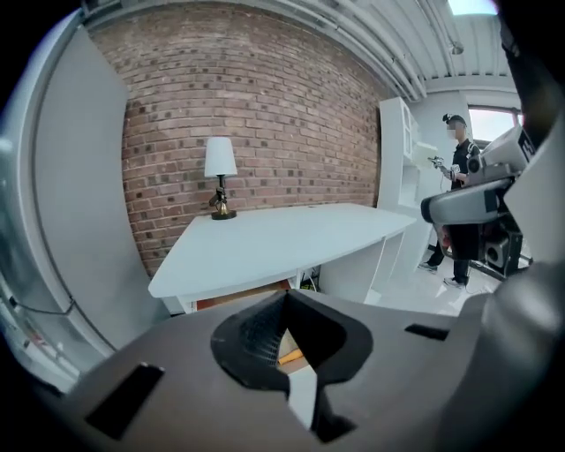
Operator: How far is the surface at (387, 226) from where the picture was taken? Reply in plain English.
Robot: I'd say 0.532 m.
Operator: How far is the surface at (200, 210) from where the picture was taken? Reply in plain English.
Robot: I'd say 0.702 m.
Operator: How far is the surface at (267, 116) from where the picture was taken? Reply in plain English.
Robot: I'd say 0.702 m.
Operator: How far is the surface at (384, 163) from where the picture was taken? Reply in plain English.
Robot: I'd say 1.229 m.
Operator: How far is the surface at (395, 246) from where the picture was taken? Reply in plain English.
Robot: I'd say 0.761 m.
